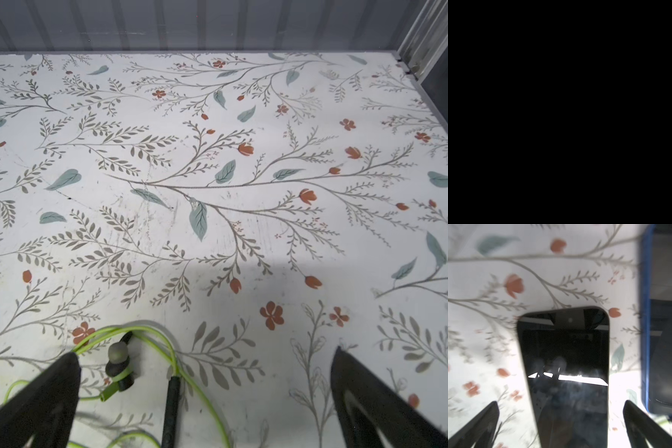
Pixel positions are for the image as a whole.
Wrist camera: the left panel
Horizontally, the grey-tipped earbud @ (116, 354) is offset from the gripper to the left.
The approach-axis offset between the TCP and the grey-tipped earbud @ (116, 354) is 0.038 m.
